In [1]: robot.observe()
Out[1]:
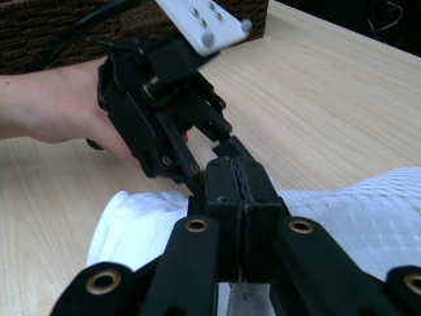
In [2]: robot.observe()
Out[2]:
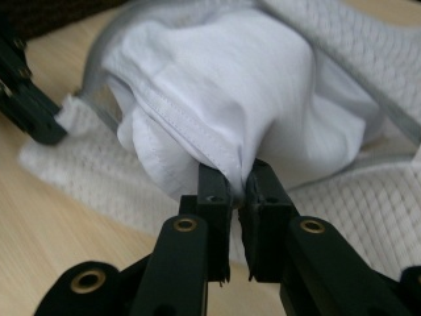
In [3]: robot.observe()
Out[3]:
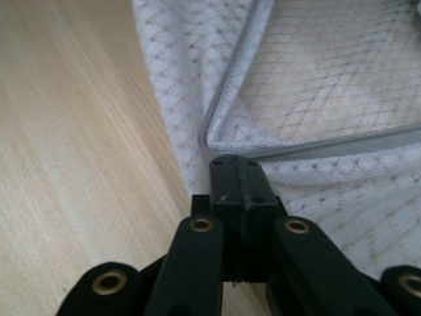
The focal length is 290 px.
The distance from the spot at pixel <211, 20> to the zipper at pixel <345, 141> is 0.087 meters.
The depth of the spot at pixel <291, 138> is 0.111 meters.
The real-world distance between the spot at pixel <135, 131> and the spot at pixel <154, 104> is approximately 0.015 meters.
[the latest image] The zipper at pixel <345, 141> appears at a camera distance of 0.107 meters.
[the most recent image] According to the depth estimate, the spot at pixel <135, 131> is 0.123 meters from the camera.
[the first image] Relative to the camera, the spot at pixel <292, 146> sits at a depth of 0.298 meters.
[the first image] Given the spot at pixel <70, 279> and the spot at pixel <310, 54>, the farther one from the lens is the spot at pixel <310, 54>.
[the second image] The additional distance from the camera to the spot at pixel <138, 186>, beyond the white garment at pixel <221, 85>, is 0.092 meters.
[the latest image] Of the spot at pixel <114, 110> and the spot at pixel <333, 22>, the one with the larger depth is the spot at pixel <333, 22>.
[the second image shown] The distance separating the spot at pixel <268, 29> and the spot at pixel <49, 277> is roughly 0.182 meters.
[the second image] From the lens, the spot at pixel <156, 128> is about 0.116 meters away.
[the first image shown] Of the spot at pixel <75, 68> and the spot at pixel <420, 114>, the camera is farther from the spot at pixel <420, 114>.
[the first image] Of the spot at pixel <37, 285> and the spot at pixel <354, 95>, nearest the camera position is the spot at pixel <37, 285>.
